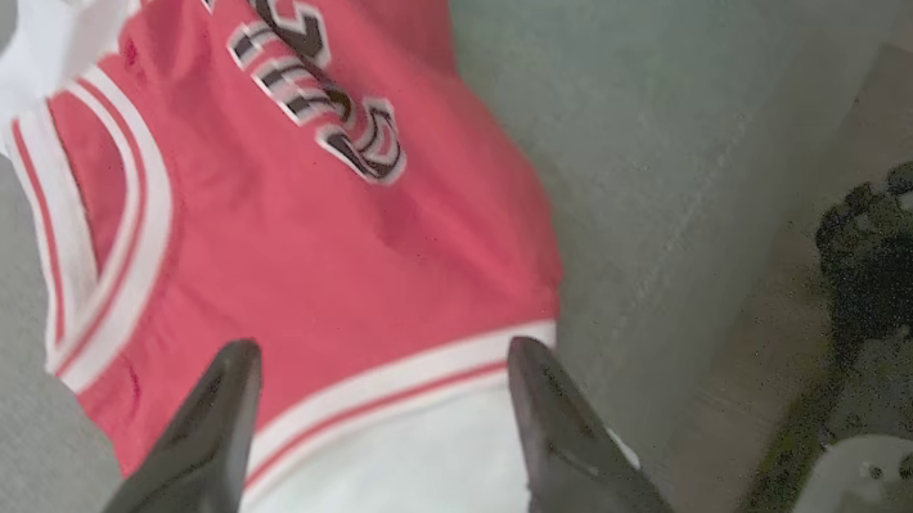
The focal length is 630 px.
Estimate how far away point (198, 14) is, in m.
0.259
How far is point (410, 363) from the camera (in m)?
0.218
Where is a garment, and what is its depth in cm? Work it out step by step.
Position in the image: (278, 183)
Opposite edges: (46, 326), (531, 172)
Size in the image = √((531 − 46)² + (326 − 172)²) = 509 px
Real size ≈ 19.7 cm
Distance from the camera = focal length × real size ÷ size in the image = 630 × 19.7 ÷ 509 = 24.4 cm
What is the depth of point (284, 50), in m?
0.234
